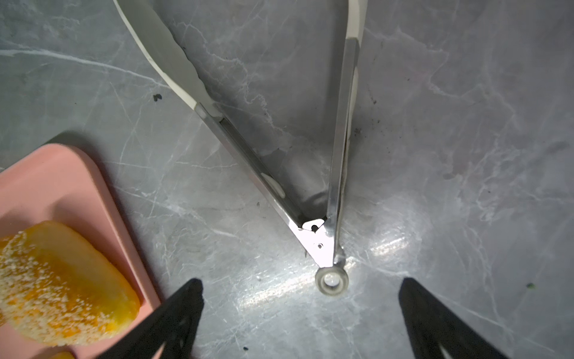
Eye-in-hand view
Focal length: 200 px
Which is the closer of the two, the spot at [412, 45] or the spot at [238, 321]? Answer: I'd say the spot at [412, 45].
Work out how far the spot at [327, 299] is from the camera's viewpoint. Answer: Around 6.4 inches.
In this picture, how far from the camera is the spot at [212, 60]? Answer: 6.1 inches, roughly.
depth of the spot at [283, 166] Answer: 6.2 inches from the camera.
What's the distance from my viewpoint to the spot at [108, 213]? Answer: I'd say 6.6 inches.
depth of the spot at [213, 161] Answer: I'd estimate 6.5 inches.
